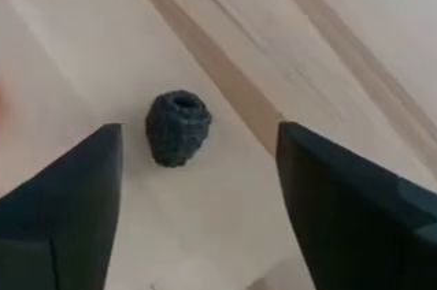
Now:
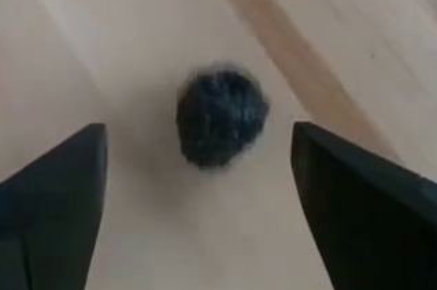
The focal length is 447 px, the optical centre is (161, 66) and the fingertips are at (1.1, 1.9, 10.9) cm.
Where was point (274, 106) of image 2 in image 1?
[217, 116]
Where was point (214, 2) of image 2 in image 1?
[168, 42]
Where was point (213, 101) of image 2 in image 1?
[169, 115]
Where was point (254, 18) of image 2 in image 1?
[197, 52]
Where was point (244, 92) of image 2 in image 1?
[191, 106]
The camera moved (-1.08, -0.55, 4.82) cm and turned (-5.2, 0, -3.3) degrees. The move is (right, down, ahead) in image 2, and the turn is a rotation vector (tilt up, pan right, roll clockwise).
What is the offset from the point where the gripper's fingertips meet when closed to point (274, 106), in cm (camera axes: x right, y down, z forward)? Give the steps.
In image 1: (217, 116)
Lens distortion: small
Without the rotation = (217, 116) rotated by (5.2, 0, 3.3) degrees = (215, 78)
Disparity in x = 215 - 274 = -59 px
Pixels from centre = 215 - 161 = 54 px
Depth = (focal length * move right - pixels from centre * move ahead) / disparity = (447 * (-1.08) - 54 * 4.82) / (-59) = (-482.76 - 260.28) / (-59) = -743.04 / (-59) = 12.6 cm
Right of the camera = (x - centre x) * depth / focal length = (274 - 161) * 12.6 / 447 = 3.2 cm
Down from the camera = (y - centre y) * depth / focal length = (106 - 66) * 12.6 / 447 = 1.1 cm
From the fingertips = (right, down, depth) - fingertips = (3.2, 1.1, 12.6) - (1.1, 1.9, 10.9) = (2.1, -0.8, 1.7) cm
Between the fingers? no
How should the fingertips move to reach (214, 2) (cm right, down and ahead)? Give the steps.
In image 1: (168, 42)
Lens distortion: small
Without the rotation = (168, 42) rotated by (5.2, 0, 3.3) degrees = (171, 1)
Disparity in x = 171 - 214 = -43 px
Pixels from centre = 171 - 161 = 10 px
Depth = (focal length * move right - pixels from centre * move ahead) / disparity = (447 * (-1.08) - 10 * 4.82) / (-43) = (-482.76 - 48.2) / (-43) = -530.96 / (-43) = 12.3 cm
Right of the camera = (x - centre x) * depth / focal length = (214 - 161) * 12.3 / 447 = 1.5 cm
Down from the camera = (y - centre y) * depth / focal length = (2 - 66) * 12.3 / 447 = -1.8 cm
From the fingertips = (right, down, depth) - fingertips = (1.5, -1.8, 12.3) - (1.1, 1.9, 10.9) = (0.4, -3.7, 1.4) cm
Between the fingers? no
